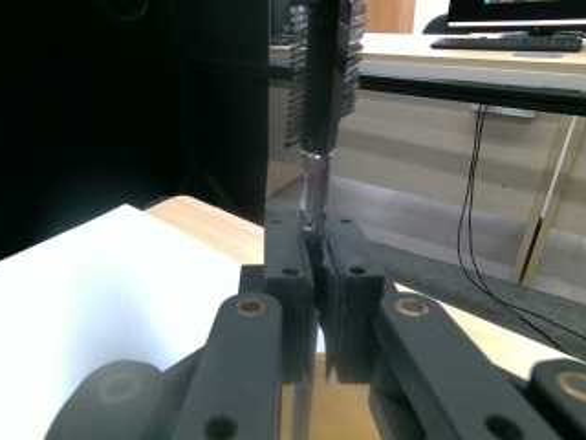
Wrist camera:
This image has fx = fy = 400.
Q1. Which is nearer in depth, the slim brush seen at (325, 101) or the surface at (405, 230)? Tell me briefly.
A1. Closer: the slim brush seen at (325, 101)

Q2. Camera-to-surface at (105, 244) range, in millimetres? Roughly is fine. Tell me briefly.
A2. Approximately 509mm.

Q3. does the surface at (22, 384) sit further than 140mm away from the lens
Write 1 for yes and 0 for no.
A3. 1

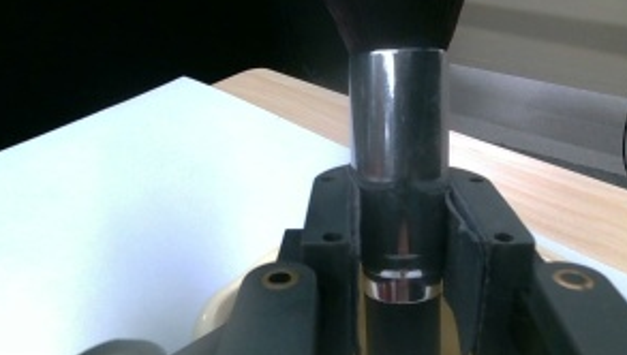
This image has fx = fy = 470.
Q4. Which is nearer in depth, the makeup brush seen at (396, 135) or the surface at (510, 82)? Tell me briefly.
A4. Closer: the makeup brush seen at (396, 135)

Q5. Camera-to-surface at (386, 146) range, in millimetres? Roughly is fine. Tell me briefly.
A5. Approximately 90mm.

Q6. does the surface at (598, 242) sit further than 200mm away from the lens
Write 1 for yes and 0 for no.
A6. 1

